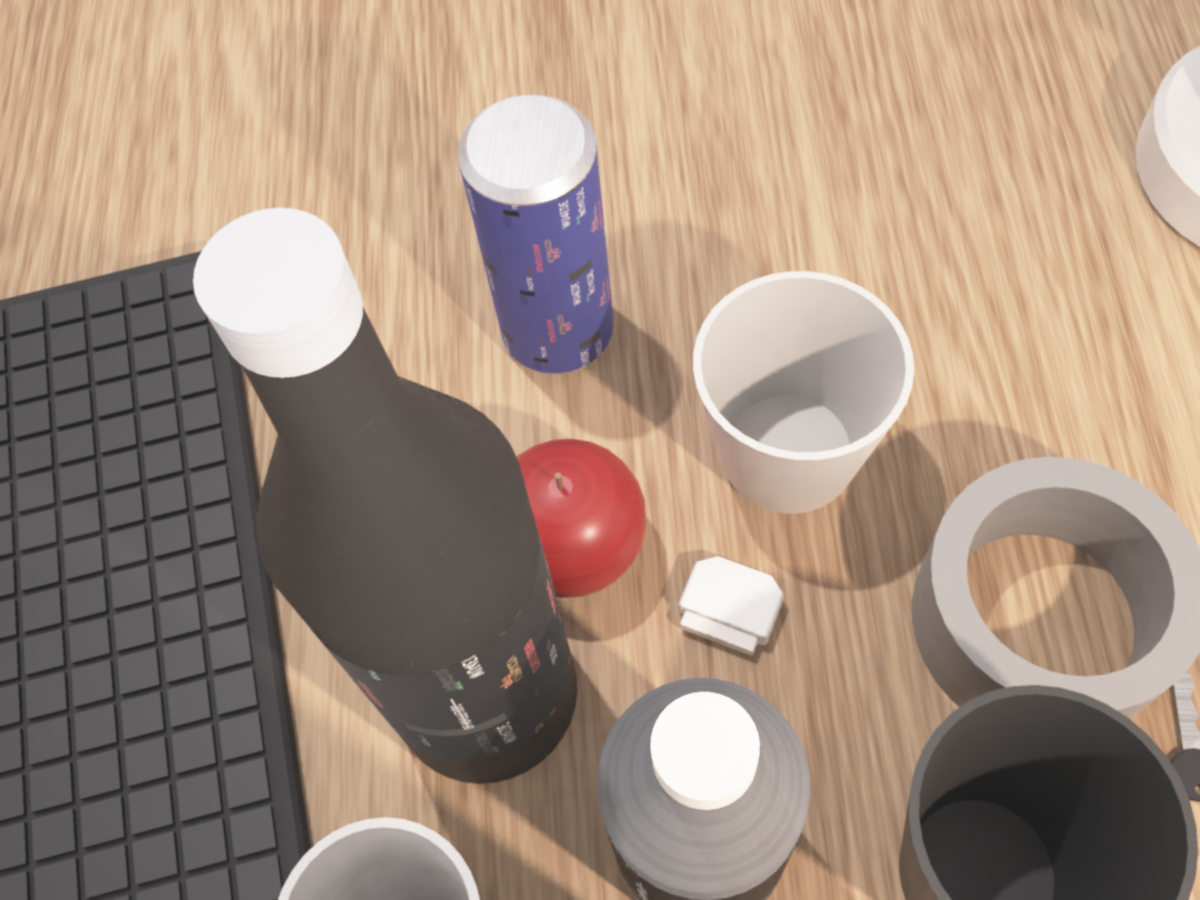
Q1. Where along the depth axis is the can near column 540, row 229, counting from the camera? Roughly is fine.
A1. 48 centimeters

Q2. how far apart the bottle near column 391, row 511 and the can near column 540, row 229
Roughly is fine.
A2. 20 centimeters

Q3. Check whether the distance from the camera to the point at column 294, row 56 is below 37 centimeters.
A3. no

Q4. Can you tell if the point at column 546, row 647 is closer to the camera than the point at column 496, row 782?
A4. yes

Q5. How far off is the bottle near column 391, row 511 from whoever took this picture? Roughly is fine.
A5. 31 centimeters

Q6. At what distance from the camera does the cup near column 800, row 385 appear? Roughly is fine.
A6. 56 centimeters

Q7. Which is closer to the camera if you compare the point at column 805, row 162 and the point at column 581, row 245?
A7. the point at column 581, row 245

